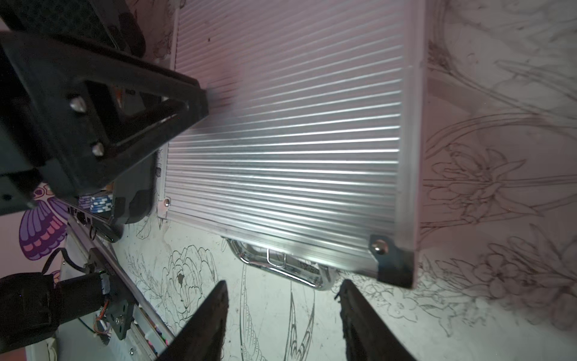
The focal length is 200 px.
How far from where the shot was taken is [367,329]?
0.066m

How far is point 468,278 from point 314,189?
0.352 feet

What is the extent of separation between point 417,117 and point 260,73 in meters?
0.097

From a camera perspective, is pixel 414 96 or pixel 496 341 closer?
pixel 414 96

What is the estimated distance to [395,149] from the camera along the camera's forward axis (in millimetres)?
94

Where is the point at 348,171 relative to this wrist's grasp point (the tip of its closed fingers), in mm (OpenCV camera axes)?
(33, -53, 9)

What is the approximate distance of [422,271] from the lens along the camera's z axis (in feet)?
0.439

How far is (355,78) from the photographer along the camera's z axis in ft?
0.344

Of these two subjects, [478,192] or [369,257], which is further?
[478,192]

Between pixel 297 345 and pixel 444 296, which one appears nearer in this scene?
pixel 444 296

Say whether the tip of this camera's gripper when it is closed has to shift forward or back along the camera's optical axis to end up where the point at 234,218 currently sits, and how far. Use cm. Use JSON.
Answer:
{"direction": "forward", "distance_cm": 4.4}

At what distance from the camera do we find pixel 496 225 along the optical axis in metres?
0.116

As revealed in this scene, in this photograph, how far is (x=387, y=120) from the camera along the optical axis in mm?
96

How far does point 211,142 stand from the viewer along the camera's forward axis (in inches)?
6.16

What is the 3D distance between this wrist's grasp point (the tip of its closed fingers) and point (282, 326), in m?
0.121

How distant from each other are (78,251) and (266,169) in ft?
2.093

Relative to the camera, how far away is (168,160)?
0.609ft

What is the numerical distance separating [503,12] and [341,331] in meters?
0.224

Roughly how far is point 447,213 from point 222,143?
158mm

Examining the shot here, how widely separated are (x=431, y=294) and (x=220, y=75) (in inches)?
8.08

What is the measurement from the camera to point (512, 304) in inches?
4.39

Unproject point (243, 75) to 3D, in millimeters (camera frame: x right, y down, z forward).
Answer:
(-29, -67, 144)

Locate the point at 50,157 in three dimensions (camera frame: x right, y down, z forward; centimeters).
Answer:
(-11.2, -0.9, 9.7)

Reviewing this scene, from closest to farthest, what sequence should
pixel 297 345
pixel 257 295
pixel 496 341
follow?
pixel 496 341 → pixel 297 345 → pixel 257 295

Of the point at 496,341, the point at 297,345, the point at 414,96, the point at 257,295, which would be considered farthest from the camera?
the point at 257,295

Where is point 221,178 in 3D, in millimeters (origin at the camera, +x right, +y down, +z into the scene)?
(-45, 1, 148)

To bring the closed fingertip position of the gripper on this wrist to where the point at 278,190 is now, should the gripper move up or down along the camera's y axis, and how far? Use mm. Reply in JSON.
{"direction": "up", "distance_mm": 43}
